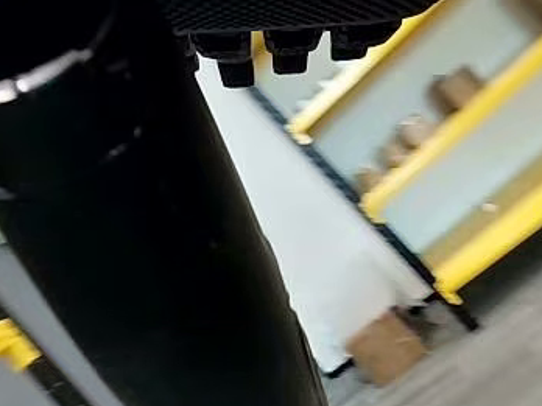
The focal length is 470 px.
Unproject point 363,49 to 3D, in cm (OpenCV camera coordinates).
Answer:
(2.3, -3.9, 11.8)

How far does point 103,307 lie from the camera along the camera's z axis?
0.062 metres

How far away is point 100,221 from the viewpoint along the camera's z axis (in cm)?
5.6

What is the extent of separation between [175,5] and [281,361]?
57 millimetres

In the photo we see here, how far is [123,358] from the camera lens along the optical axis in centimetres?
6.7

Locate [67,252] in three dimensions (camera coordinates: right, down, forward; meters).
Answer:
(-0.025, 0.006, 0.058)

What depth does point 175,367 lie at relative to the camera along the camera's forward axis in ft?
0.228

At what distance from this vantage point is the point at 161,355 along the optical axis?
6.8cm

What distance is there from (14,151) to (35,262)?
0.049 feet

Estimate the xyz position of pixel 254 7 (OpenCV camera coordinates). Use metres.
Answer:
(-0.003, -0.029, 0.069)

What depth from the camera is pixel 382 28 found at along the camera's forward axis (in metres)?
0.105

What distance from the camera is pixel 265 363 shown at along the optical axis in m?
0.075

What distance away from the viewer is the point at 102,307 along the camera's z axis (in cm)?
6.2

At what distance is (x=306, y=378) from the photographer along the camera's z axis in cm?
8.5
